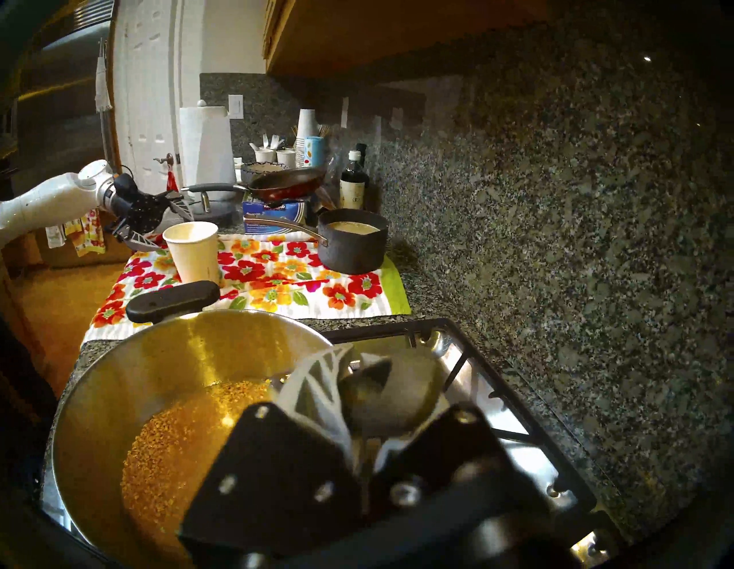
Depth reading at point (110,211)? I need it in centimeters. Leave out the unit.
48.5
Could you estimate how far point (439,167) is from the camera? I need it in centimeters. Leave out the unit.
52.8
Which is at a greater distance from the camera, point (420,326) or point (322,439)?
point (420,326)
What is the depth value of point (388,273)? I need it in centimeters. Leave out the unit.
58.8
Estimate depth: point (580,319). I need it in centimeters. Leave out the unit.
29.2
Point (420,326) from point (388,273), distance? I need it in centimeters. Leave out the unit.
19.1
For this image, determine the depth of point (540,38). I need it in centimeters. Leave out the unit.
27.7
